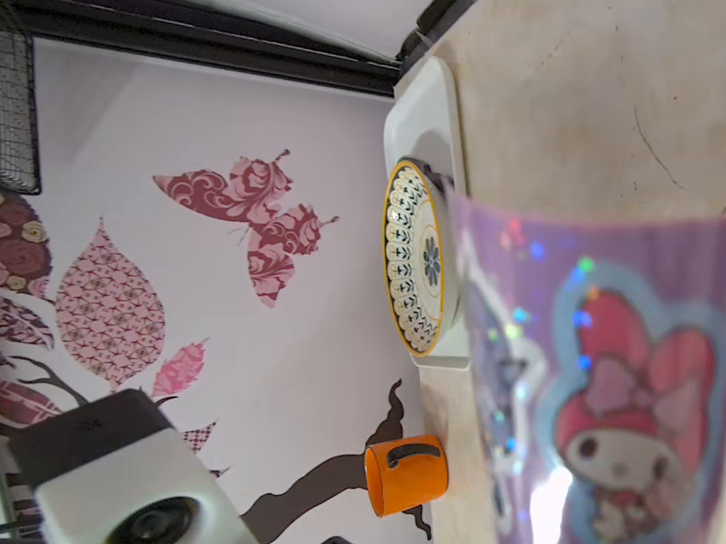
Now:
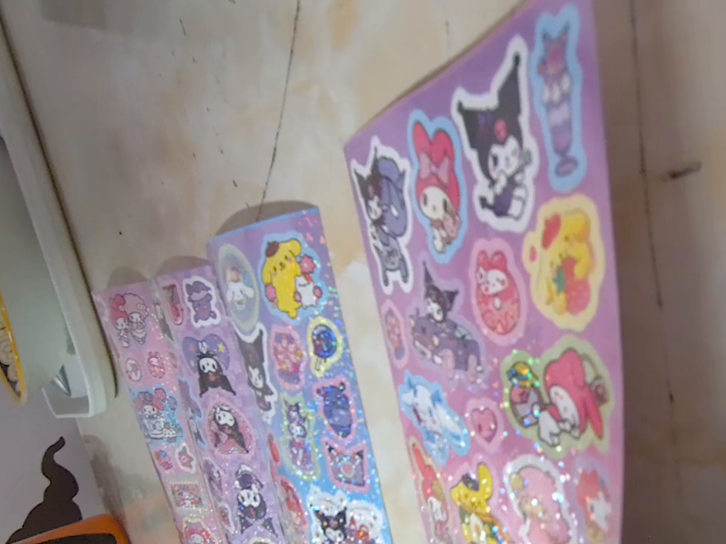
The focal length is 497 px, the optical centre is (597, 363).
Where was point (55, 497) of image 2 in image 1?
[393, 418]
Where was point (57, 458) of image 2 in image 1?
[396, 392]
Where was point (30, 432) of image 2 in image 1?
[387, 372]
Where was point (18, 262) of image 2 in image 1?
[450, 275]
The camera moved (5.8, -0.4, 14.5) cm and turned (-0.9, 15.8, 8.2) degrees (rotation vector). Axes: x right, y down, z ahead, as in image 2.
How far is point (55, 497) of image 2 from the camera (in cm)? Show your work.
Same point in image 1: (393, 418)
Lens distortion: small
Without the rotation = (393, 418) rotated by (0.9, -15.8, -8.2) degrees = (220, 463)
Disparity in x = 220 − 55 = 165 px
Pixels from centre = 220 − 597 = -377 px
Depth = (focal length × move right − pixels from centre × move ahead) ÷ disparity = (497 × 5.8 − (-377) × 14.5) ÷ 165 = (2882.6 − (-5466.5)) ÷ 165 = 8349.1 ÷ 165 = 50.6 cm
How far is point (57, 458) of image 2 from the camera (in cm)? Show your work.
Same point in image 1: (396, 392)
Lens distortion: small
Without the rotation = (396, 392) rotated by (0.9, -15.8, -8.2) degrees = (219, 433)
Disparity in x = 219 − 57 = 162 px
Pixels from centre = 219 − 597 = -378 px
Depth = (focal length × move right − pixels from centre × move ahead) ÷ disparity = (497 × 5.8 − (-378) × 14.5) ÷ 162 = (2882.6 − (-5481)) ÷ 162 = 8363.6 ÷ 162 = 51.6 cm
